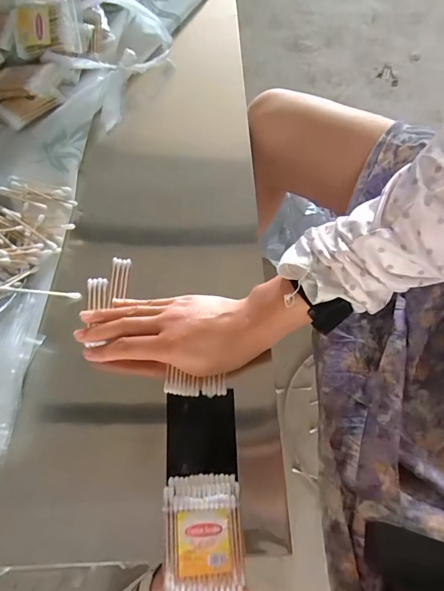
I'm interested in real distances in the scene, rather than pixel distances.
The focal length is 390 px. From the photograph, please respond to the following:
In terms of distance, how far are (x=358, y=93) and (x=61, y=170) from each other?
4.022 feet

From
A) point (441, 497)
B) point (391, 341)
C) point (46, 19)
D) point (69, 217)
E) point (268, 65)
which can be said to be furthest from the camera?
point (268, 65)

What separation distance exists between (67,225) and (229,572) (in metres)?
0.350

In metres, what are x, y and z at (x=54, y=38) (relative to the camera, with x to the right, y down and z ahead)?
(-0.206, -0.316, 0.490)

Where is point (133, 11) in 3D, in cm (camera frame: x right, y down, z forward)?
(-12.1, -38.8, 54.9)

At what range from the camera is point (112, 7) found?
56.5 centimetres

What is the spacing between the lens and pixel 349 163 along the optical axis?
47.8cm

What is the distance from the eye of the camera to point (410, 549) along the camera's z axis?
10.33 inches

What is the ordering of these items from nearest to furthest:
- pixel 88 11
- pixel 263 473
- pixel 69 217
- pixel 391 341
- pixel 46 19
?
pixel 391 341
pixel 69 217
pixel 46 19
pixel 88 11
pixel 263 473

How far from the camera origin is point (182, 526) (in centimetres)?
29.6

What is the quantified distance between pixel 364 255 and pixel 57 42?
1.516 feet

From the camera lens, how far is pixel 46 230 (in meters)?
0.411

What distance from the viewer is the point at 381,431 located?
13.08 inches

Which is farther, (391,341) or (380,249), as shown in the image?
(391,341)

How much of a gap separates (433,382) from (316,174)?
0.896ft

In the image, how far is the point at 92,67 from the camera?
19.30 inches

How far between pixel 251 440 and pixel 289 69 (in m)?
1.171

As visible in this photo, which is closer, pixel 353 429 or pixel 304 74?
pixel 353 429

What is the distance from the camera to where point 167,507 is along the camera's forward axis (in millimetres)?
305

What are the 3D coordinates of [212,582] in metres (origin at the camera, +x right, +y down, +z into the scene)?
(-0.007, 0.214, 0.281)

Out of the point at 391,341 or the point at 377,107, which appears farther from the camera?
the point at 377,107

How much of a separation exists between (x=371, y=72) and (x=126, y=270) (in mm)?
1348

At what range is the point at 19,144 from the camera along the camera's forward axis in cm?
46.8
